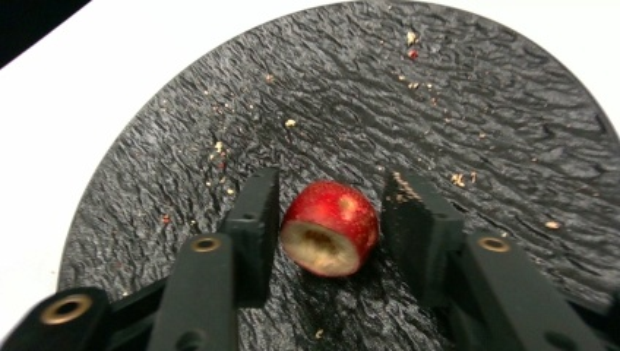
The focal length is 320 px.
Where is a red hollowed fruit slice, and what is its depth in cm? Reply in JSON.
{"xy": [329, 223], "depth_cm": 8.4}
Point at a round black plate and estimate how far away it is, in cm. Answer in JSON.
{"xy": [481, 108], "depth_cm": 11.7}
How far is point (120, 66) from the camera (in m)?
0.269
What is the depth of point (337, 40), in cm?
16.2
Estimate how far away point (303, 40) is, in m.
0.170
